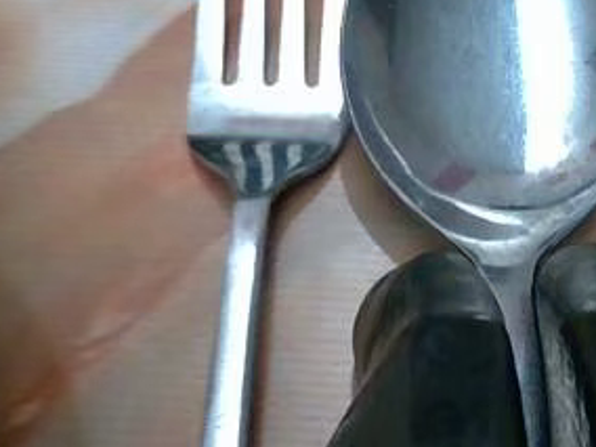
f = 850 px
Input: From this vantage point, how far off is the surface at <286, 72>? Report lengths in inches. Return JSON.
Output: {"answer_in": 5.0}
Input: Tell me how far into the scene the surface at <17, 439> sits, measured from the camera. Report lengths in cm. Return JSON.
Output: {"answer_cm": 10.2}
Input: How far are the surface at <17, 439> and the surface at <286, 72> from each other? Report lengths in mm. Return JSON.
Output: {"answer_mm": 63}
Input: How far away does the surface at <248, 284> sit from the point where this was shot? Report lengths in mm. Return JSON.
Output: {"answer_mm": 107}
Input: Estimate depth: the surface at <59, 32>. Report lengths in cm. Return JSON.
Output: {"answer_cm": 13.8}
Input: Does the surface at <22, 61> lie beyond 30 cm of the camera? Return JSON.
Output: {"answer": false}
